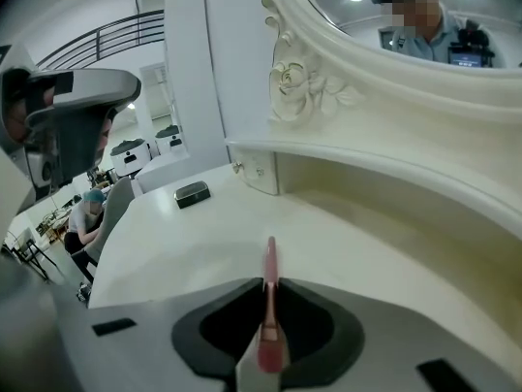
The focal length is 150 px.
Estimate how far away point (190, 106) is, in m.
0.671
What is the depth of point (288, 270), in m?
0.121
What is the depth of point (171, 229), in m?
0.190
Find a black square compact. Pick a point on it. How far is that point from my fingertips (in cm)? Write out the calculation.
Where the fingertips would meet: at (261, 274), depth ~ 10.7 cm
Black square compact: at (192, 193), depth ~ 24.7 cm
Forward = object depth - fingertip depth = 24.7 - 10.7 = 14.0 cm
Right of the fingertips ~ -13.6 cm
Down from the fingertips ~ -7.5 cm
Total distance = sqrt(forward**2 + right**2 + down**2) = sqrt(14.0**2 + (-13.6)**2 + (-7.5)**2) = 20.9 cm
